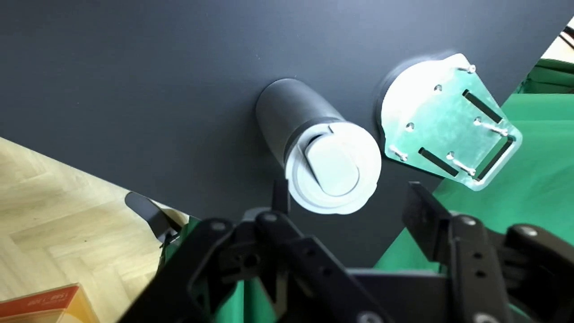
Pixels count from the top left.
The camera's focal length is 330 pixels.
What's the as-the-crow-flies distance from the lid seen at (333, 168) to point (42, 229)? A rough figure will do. Roughly 55 in.
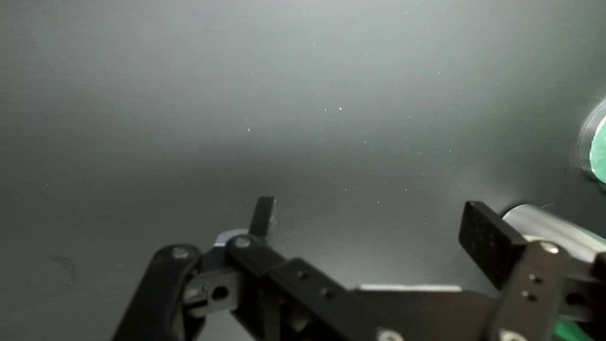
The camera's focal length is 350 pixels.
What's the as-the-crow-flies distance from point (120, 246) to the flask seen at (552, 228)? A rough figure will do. Roughly 23 in.
